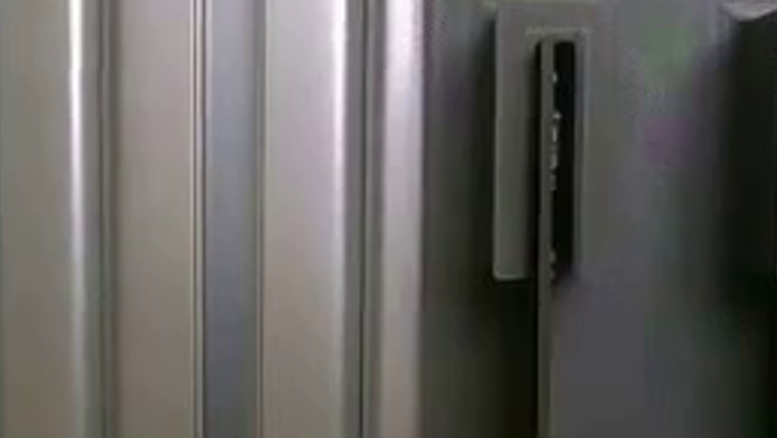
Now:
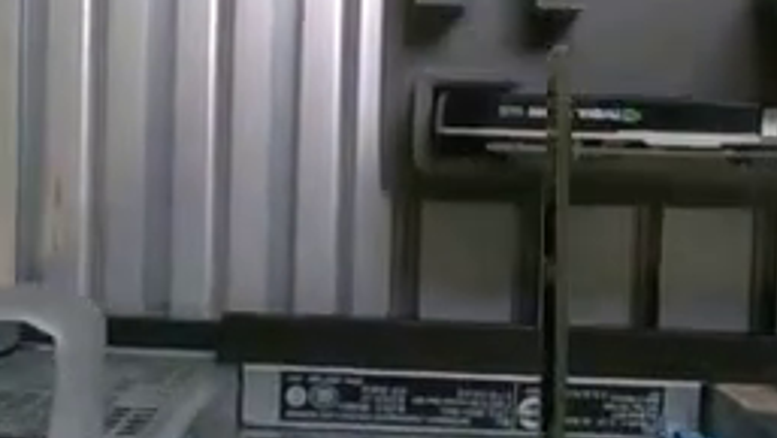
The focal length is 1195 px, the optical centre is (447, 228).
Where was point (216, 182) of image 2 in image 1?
out of view
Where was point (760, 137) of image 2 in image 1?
out of view
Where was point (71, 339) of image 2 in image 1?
out of view
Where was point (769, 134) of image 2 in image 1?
out of view
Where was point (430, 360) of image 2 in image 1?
out of view
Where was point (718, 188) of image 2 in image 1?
out of view
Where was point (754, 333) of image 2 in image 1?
out of view
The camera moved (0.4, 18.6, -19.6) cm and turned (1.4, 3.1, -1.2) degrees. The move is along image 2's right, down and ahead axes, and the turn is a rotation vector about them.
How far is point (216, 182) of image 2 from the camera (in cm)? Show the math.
In image 1: out of view, so can't triangulate
Estimated depth ≈ 37.8 cm
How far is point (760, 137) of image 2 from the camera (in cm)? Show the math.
In image 1: out of view, so can't triangulate
Estimated depth ≈ 30.7 cm
